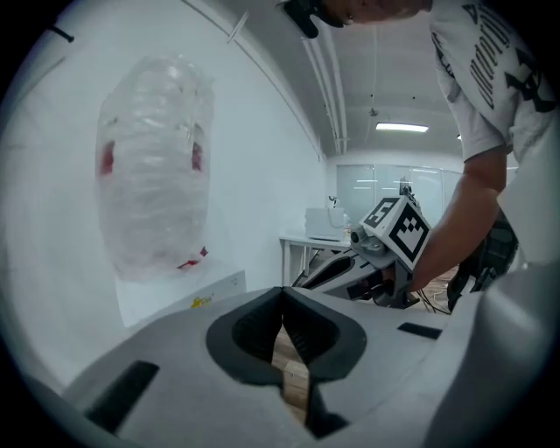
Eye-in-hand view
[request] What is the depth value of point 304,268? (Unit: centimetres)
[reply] Seen from the camera, point 304,268 lies at a depth of 187.5 centimetres.
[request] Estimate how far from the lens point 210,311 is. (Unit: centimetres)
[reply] Looking through the camera, point 210,311 is about 6.4 centimetres away.
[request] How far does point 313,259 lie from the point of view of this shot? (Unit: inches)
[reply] Point 313,259 sits 95.0 inches from the camera.
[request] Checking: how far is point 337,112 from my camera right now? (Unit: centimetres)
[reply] Along the camera's viewing axis, point 337,112 is 167.3 centimetres out.
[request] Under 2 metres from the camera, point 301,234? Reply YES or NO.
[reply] YES
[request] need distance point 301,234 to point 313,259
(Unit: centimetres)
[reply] The Euclidean distance from point 301,234 to point 313,259 measures 138.2 centimetres.
